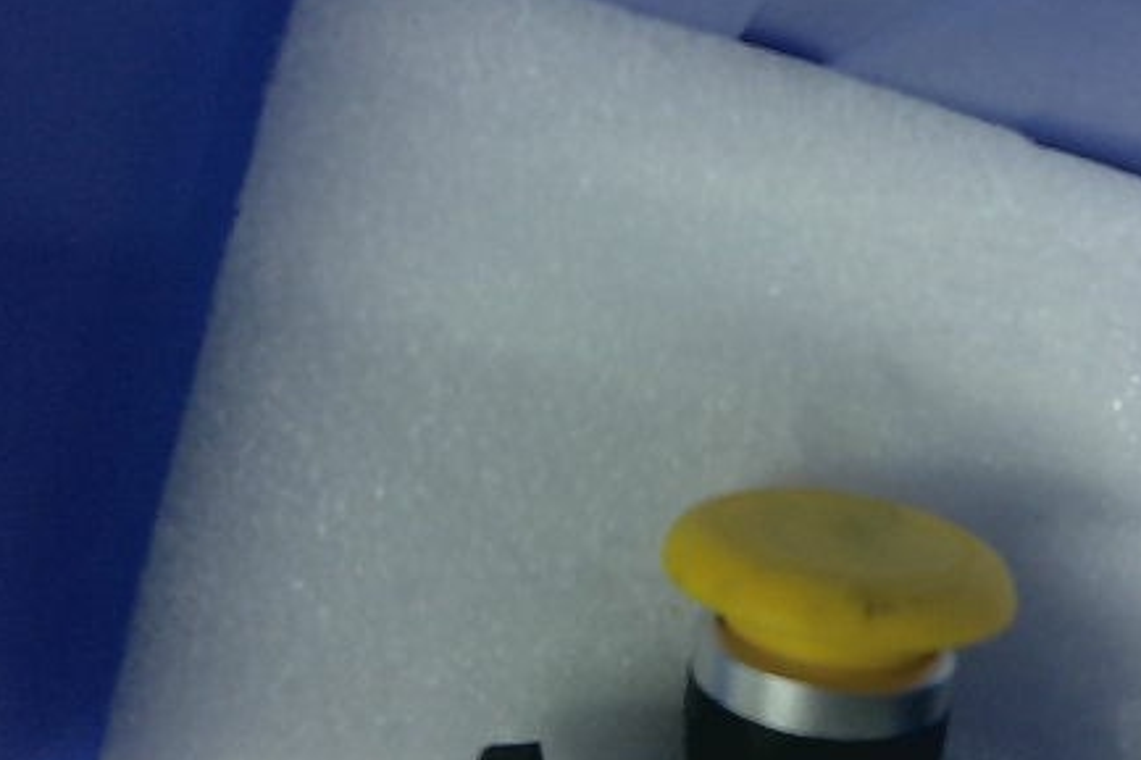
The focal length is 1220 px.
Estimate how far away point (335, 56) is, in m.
0.144
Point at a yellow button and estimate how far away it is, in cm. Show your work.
Pixel: (834, 582)
Opposite edges: (676, 585), (1010, 585)
Apparent size = 1010 - 676 = 334 px
Actual size ≈ 3.6 cm
Distance from the camera = focal length × actual size / apparent size = 1220 × 3.6 / 334 = 13.1 cm
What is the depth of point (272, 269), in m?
0.145
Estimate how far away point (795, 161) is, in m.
0.150
